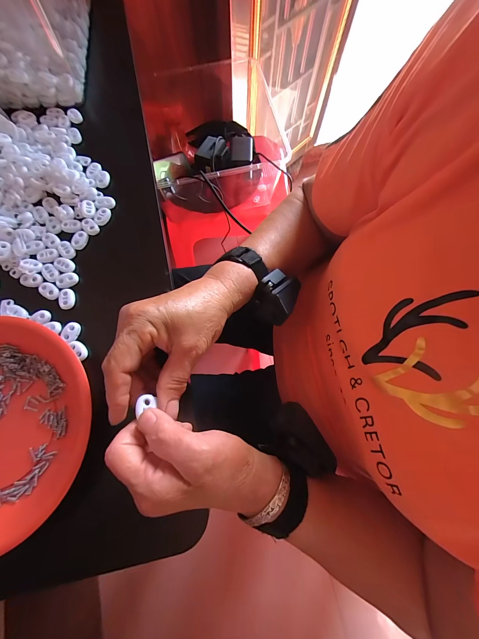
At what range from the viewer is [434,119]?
15.1 centimetres

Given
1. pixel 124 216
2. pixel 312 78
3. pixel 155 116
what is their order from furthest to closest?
pixel 312 78 → pixel 155 116 → pixel 124 216

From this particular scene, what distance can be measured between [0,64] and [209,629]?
148.3 cm

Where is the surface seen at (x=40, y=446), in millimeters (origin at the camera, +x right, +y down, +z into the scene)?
(-182, 116, 241)

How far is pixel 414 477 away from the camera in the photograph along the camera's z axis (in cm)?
17.1

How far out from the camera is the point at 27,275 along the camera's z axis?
0.928 feet

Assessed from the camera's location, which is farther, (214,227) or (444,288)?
(214,227)

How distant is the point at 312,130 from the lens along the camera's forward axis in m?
1.075

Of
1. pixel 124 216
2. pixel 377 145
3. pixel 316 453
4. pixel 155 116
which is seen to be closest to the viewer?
pixel 377 145

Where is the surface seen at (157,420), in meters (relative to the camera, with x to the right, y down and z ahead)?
(-0.058, 0.072, 0.187)

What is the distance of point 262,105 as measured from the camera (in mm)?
703

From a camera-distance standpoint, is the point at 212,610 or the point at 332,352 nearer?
the point at 332,352

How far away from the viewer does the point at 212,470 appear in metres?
0.172

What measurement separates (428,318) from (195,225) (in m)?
0.587

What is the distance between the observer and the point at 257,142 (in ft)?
2.193

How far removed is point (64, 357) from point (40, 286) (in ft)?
0.302

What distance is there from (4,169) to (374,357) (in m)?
0.426

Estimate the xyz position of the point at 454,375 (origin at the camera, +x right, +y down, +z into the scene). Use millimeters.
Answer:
(128, 33, 157)

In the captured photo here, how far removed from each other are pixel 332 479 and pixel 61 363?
274 millimetres

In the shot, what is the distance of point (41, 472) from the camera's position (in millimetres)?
236

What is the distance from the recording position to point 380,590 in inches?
8.78

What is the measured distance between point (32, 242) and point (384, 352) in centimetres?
36.6

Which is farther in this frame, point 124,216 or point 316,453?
point 124,216
